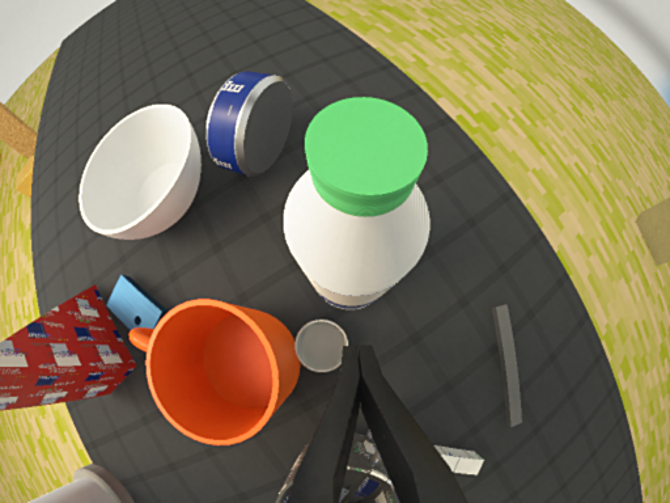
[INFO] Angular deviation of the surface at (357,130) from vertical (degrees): 90
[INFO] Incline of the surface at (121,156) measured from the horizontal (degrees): 72
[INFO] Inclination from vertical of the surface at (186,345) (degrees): 0
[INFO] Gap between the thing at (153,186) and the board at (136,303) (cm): 3.6
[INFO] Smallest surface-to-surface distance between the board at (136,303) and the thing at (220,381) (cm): 1.6
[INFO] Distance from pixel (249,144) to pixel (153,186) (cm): 13.5
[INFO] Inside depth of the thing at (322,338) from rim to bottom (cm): 1.8
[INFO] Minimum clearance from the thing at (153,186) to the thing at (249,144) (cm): 1.1
